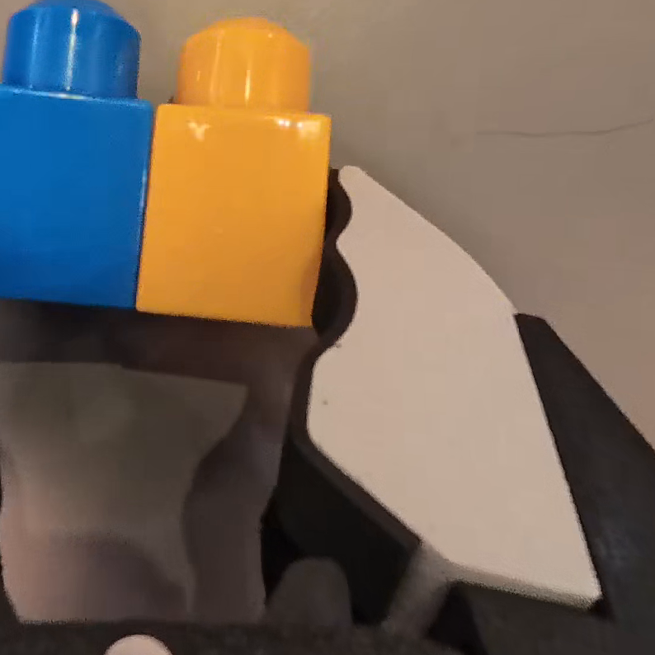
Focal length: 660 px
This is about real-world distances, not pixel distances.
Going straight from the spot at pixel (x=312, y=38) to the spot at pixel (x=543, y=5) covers 53 millimeters.
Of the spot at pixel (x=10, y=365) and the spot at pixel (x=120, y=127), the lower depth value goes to the spot at pixel (x=120, y=127).
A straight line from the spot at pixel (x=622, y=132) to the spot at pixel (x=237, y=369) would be 102 millimeters long.
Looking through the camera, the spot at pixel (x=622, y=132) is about 167 millimeters away.
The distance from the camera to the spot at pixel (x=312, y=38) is 148 millimeters.
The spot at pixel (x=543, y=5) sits 161 millimeters from the camera.
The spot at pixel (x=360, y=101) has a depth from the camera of 152 millimeters.
